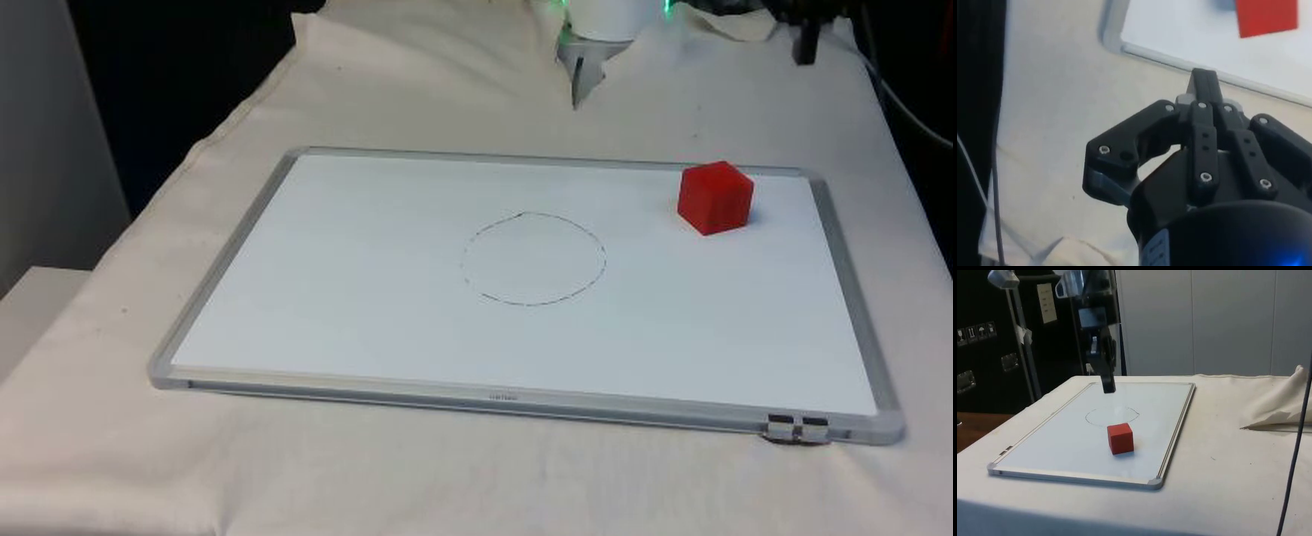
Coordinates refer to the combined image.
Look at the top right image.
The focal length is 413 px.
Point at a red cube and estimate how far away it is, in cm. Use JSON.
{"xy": [1265, 3], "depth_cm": 33.5}
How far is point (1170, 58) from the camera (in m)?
0.441
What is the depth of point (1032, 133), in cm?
53.6
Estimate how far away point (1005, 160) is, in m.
0.573
